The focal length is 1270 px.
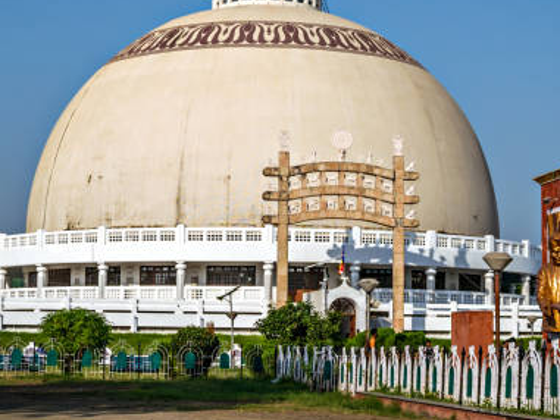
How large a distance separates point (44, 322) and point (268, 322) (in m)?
7.15

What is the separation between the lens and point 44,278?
178 ft

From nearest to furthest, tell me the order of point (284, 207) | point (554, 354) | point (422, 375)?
point (554, 354), point (422, 375), point (284, 207)

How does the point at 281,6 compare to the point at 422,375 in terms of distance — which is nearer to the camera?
the point at 422,375

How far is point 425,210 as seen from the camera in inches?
2149

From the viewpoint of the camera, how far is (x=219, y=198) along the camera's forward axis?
172 feet

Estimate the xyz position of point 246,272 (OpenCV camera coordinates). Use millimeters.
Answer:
(-1355, 2501, 51005)

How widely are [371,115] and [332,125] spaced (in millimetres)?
1973

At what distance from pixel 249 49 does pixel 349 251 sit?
455 inches

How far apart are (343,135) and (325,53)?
915 centimetres

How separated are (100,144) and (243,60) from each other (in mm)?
7262

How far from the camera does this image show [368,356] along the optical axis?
2631 cm

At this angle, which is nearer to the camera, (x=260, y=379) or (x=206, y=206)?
(x=260, y=379)

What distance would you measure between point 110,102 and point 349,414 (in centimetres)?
3741

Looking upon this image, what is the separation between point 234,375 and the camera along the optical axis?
3423 cm

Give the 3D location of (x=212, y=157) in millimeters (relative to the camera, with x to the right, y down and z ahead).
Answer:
(-2814, -2172, 52856)

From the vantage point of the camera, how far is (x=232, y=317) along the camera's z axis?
135ft

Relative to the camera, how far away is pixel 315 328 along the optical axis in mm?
36221

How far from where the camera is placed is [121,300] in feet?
148

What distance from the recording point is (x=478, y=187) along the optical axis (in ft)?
191

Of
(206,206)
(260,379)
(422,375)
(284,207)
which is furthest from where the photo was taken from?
(206,206)

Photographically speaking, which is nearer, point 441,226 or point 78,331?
point 78,331

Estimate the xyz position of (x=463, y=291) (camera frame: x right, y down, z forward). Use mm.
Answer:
(7568, 3358, 52510)
